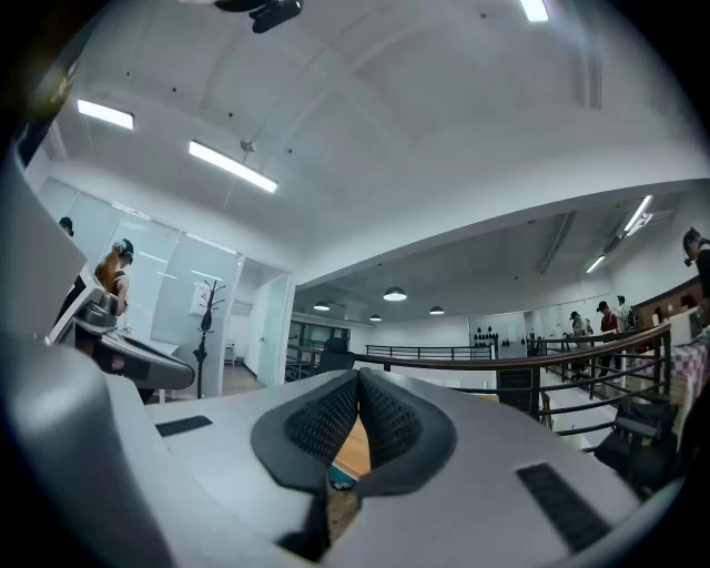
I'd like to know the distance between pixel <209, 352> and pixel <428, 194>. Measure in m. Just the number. 4.06
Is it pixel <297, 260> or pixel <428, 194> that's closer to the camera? pixel <428, 194>
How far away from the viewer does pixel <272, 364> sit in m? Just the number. 3.08
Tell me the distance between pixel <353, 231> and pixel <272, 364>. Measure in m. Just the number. 3.07
